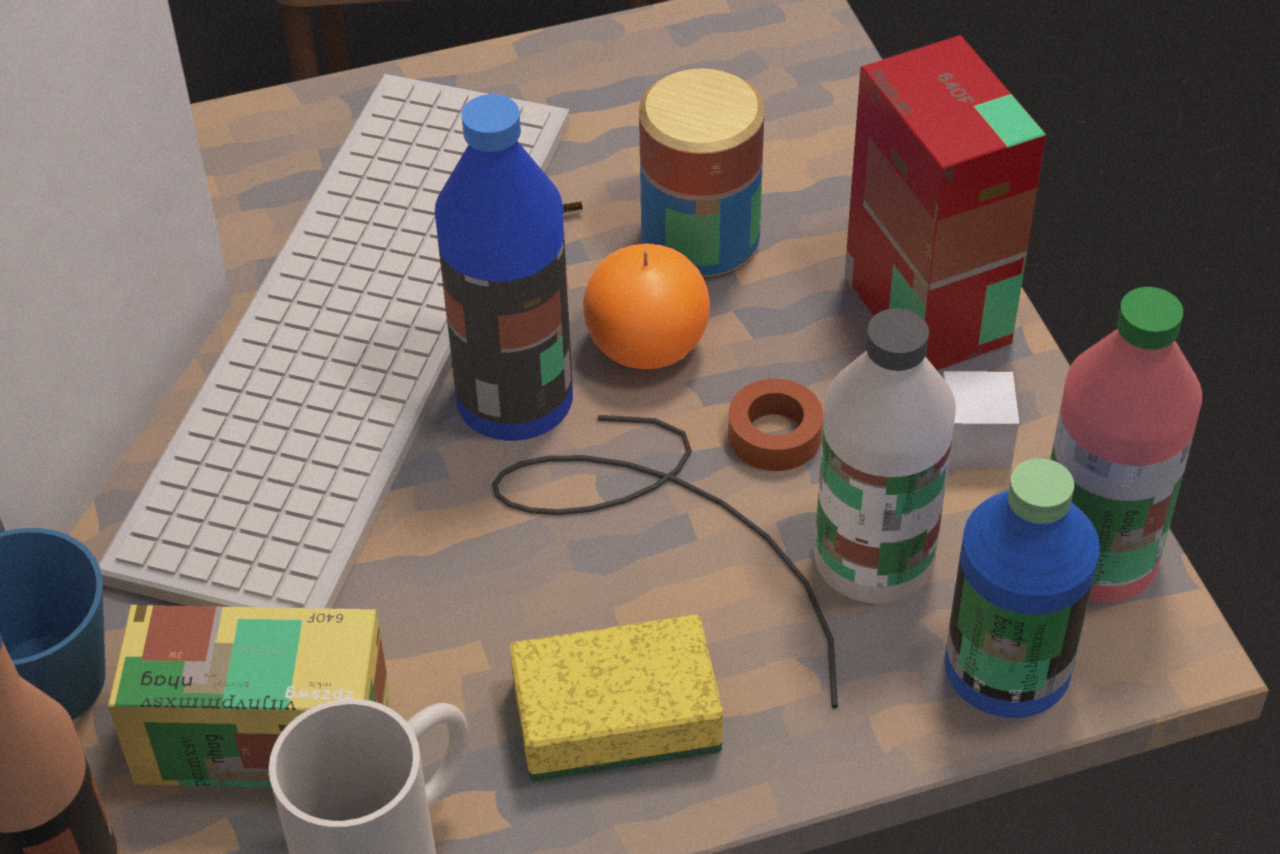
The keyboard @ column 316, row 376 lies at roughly 1.31 m from the camera.
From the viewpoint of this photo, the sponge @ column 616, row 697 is 1.13 m away.
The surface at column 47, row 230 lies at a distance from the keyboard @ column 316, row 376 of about 0.21 m.
